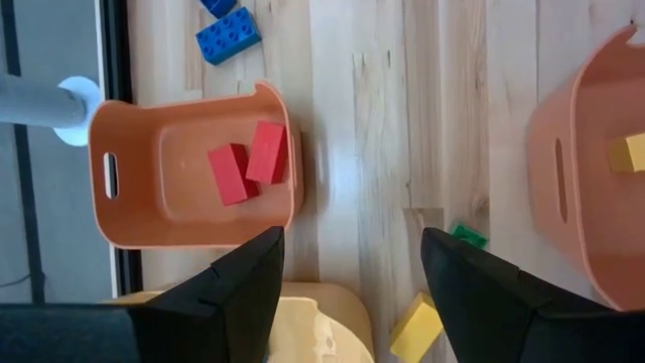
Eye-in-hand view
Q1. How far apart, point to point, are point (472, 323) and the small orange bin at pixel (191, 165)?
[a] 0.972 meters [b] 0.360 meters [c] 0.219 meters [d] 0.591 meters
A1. b

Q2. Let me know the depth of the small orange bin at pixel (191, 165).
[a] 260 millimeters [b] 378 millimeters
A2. b

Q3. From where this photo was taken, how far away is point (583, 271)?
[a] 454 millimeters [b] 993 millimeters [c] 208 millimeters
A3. c

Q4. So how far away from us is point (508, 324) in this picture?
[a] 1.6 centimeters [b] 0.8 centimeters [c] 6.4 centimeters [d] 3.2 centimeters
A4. c

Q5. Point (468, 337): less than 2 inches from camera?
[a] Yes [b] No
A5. b

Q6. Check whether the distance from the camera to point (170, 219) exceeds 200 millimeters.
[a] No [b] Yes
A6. b

